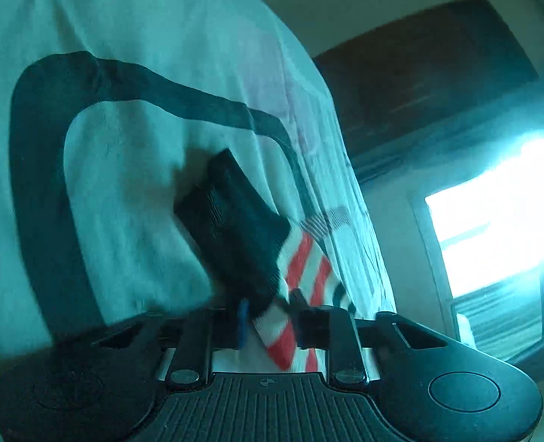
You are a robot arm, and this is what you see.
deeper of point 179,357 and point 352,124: Point 352,124.
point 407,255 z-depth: 5.8 ft.
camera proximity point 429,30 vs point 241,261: Point 241,261.
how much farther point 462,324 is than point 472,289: 1.5 ft.
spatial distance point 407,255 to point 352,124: 3.2 ft.
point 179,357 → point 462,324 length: 9.7 ft.
